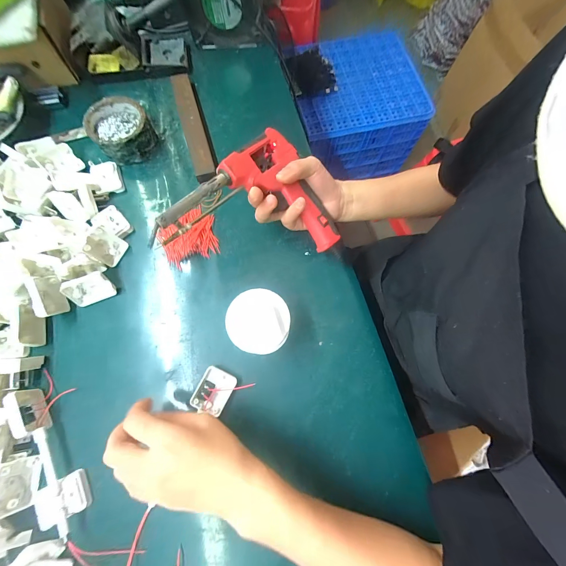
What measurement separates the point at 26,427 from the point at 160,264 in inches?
8.69

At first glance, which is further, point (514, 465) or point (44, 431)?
point (44, 431)

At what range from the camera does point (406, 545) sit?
242 millimetres

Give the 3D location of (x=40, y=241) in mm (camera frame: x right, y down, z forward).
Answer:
(-297, -51, 334)

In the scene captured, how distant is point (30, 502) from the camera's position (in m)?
0.284

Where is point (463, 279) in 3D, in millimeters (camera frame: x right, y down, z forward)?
(171, -3, 258)

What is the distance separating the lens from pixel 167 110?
437 millimetres

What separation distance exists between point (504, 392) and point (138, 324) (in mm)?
375

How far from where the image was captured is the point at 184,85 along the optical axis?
0.433m

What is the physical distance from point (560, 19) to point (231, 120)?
5.135 feet

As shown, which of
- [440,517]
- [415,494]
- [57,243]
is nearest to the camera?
[440,517]

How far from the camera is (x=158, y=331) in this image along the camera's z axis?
0.344 meters

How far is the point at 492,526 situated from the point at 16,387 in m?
0.469

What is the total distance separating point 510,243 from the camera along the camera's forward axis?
0.687 feet

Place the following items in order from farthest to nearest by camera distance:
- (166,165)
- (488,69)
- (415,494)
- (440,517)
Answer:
(488,69)
(166,165)
(415,494)
(440,517)

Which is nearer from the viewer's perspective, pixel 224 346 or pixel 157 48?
pixel 224 346

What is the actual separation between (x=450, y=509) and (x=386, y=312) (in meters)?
0.249

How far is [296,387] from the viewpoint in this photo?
0.326 m

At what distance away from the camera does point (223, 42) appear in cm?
46.8

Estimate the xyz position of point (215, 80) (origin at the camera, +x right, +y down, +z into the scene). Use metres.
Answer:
(-0.116, -0.349, 0.469)

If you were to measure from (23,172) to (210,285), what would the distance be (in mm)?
289

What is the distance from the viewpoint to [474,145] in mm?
301

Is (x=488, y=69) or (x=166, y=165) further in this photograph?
(x=488, y=69)
